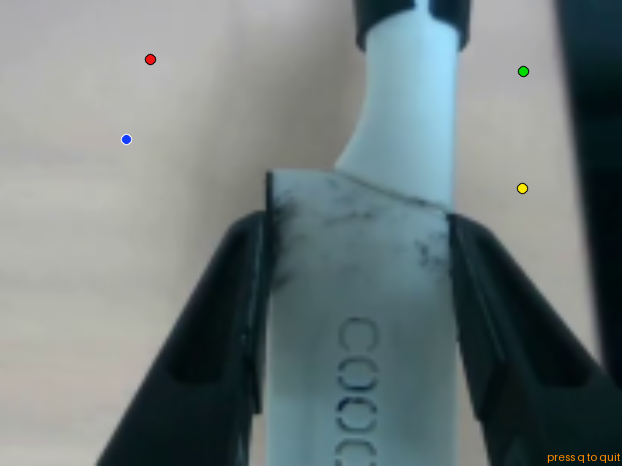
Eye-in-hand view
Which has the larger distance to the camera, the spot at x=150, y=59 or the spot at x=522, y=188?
The spot at x=150, y=59.
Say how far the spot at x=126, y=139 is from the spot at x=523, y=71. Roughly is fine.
22 centimetres.
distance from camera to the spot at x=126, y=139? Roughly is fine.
28 centimetres.
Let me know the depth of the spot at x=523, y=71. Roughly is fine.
27 centimetres.
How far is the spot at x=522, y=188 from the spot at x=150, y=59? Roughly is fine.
22 centimetres.
